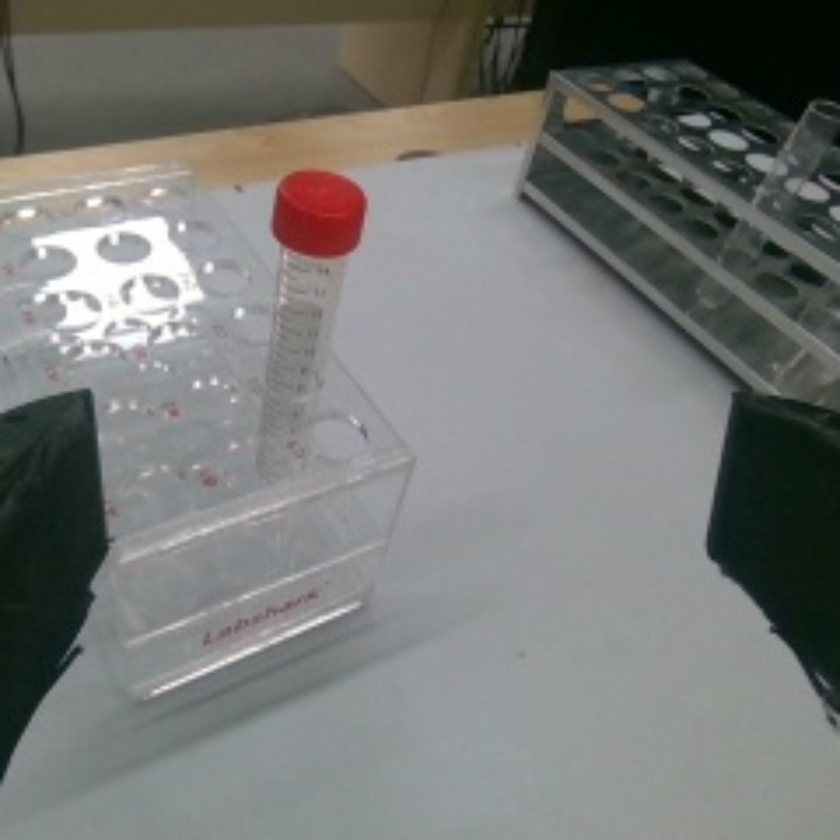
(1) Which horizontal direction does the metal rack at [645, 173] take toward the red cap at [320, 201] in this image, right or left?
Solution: left
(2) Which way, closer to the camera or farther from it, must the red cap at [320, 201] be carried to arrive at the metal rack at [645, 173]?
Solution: farther
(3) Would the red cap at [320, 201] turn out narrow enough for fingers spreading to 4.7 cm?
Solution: yes
